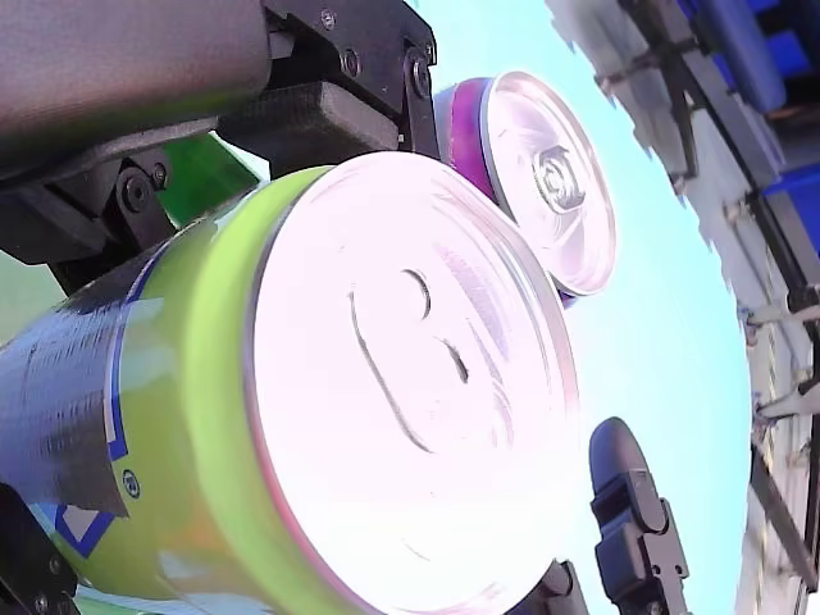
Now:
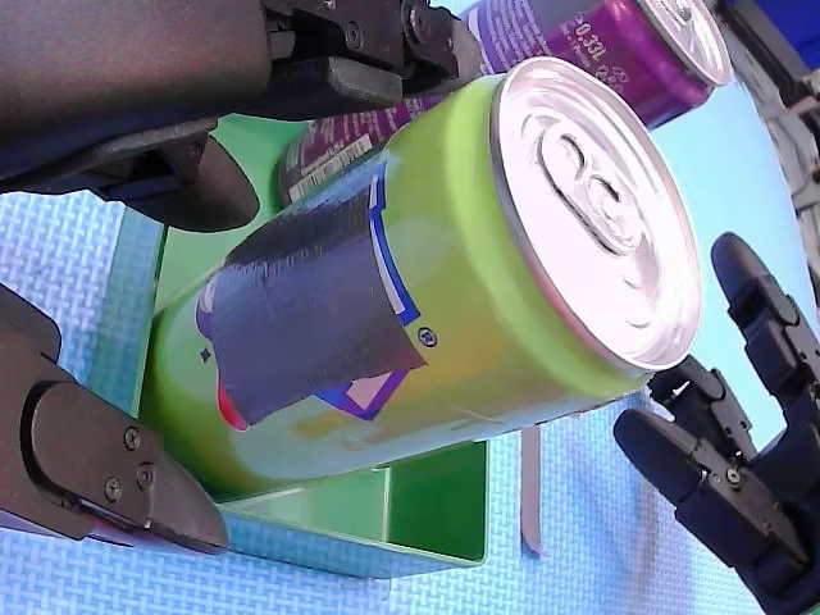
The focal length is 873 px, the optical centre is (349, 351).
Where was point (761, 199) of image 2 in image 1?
[707, 401]
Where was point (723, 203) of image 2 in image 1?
[657, 398]
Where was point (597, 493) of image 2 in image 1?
out of view
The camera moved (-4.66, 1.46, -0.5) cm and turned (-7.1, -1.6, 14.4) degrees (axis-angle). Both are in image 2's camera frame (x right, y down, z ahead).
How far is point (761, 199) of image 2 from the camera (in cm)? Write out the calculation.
In image 1: (707, 401)
Lens distortion: too large to triangulate
Depth by eye ≈ 60.2 cm
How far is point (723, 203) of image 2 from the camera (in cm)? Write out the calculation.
In image 1: (657, 398)
Lens distortion: too large to triangulate
Depth by eye ≈ 54.0 cm
